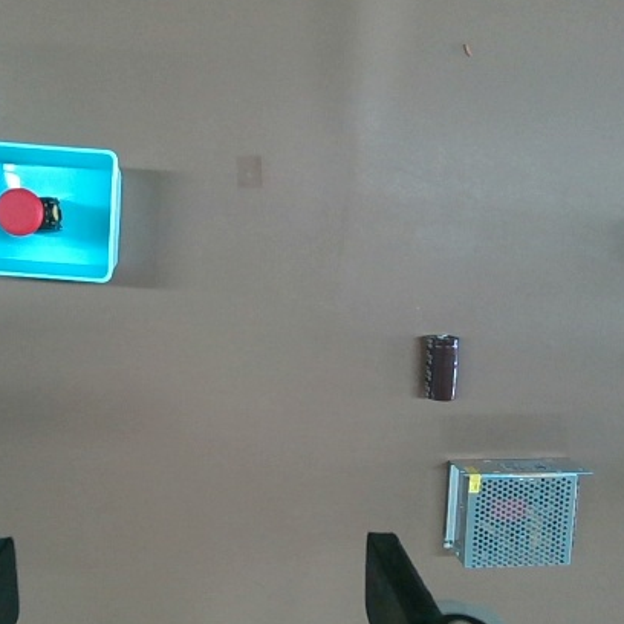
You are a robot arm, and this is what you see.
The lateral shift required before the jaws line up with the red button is 162 mm to the left.
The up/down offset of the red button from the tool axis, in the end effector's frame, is 131 mm up.
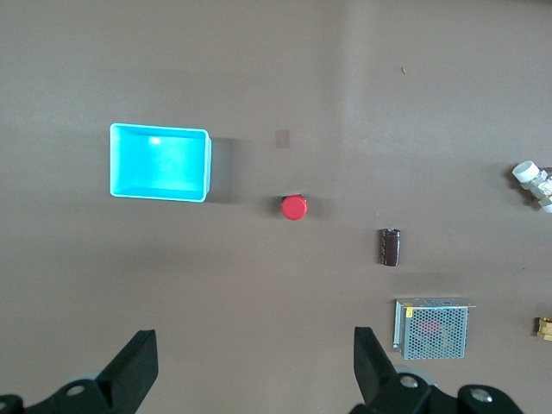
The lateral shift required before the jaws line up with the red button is 34 mm to the right.
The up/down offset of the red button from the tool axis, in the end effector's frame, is 41 mm up.
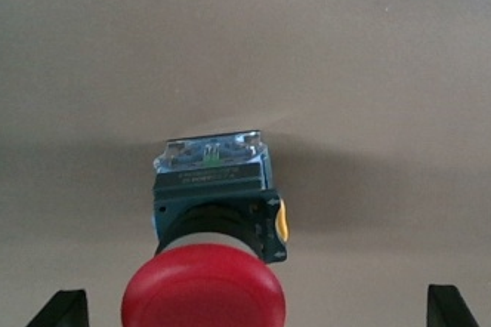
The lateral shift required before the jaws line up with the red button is 10 mm to the left.
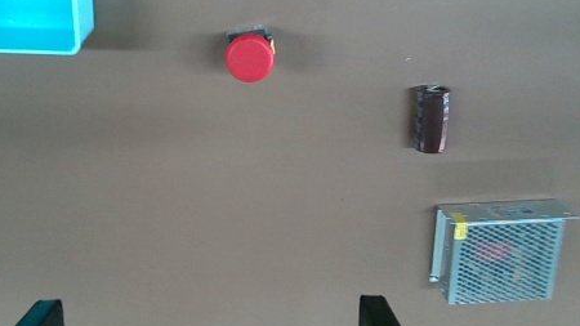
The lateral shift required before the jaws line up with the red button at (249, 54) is 12 mm to the right.
